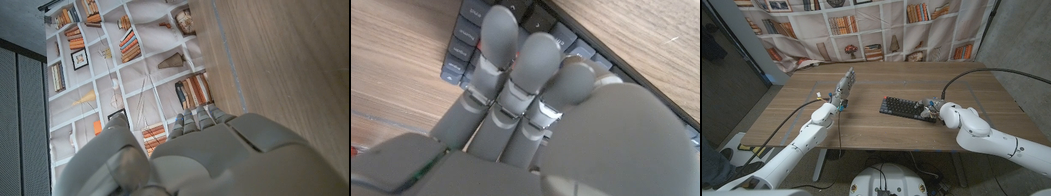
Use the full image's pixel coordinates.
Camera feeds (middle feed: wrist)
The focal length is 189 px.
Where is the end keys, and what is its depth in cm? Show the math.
Location: (478, 7)
Opposite edges: (467, 19), (479, 0)
Size in the image = sqrt((479 - 467)^2 + (19 - 0)^2) = 22 px
True size ≈ 1.5 cm
Distance from the camera = focal length * true size / size in the image = 189 * 1.5 / 22 = 12.9 cm
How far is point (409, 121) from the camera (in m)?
0.343
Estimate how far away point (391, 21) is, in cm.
16.6
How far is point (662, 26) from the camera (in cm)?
13.4
